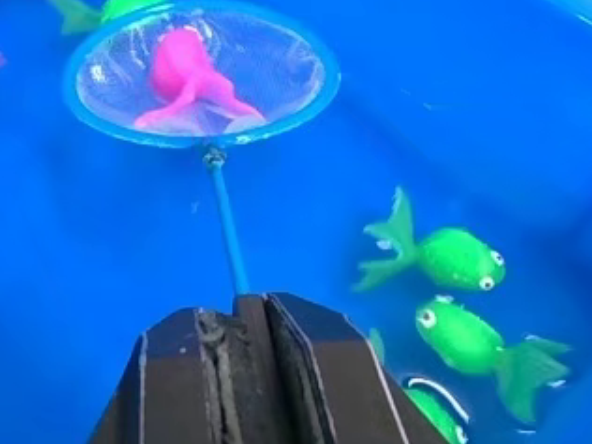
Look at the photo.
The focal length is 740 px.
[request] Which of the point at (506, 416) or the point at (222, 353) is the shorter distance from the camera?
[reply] the point at (222, 353)
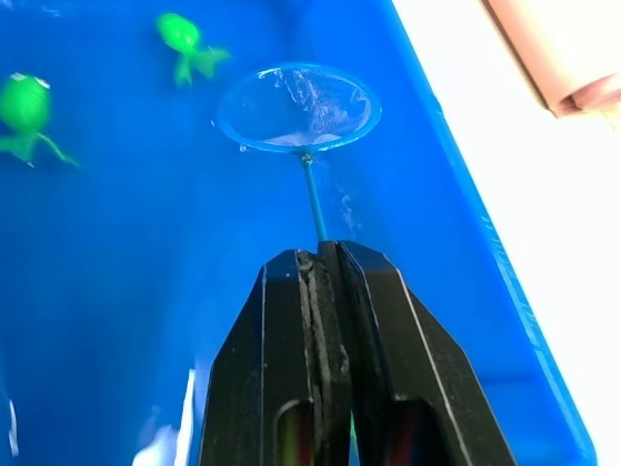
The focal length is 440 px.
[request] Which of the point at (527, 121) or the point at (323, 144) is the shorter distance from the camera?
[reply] the point at (323, 144)
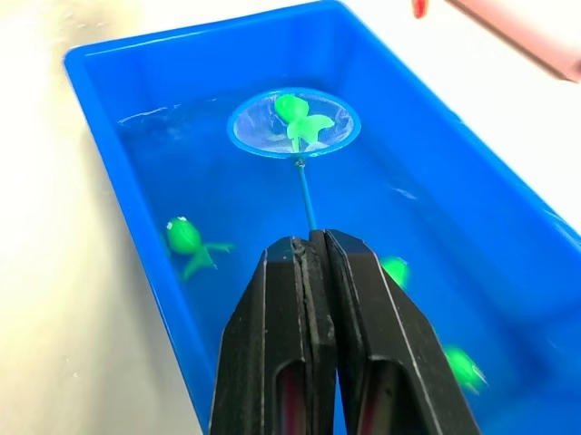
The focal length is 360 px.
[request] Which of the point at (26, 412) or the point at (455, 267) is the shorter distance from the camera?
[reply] the point at (26, 412)
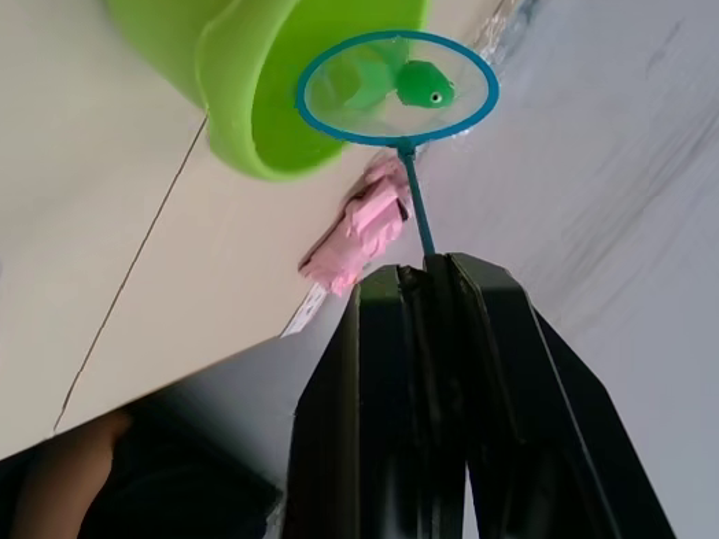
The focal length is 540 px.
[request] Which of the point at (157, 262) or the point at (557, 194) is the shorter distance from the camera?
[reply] the point at (157, 262)
